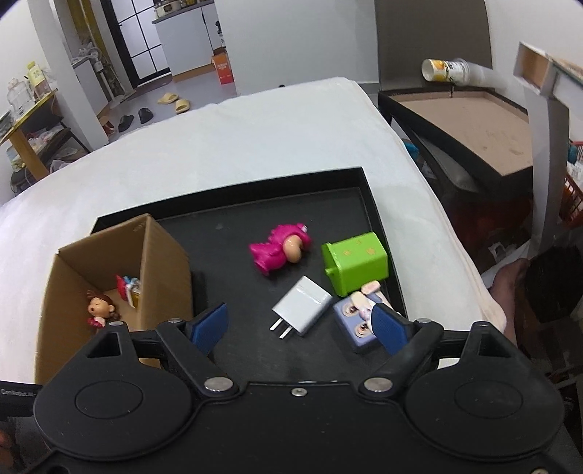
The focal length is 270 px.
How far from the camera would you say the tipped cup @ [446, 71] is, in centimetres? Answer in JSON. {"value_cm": 48.1}
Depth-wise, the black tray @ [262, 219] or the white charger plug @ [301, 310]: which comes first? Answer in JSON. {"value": "white charger plug"}
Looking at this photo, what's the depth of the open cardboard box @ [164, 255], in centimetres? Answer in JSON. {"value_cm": 21.2}
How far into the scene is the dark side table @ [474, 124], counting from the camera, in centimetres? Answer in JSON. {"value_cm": 42.8}
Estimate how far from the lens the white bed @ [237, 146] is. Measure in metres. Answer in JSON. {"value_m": 0.429}
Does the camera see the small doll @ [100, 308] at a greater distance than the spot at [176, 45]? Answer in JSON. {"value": false}
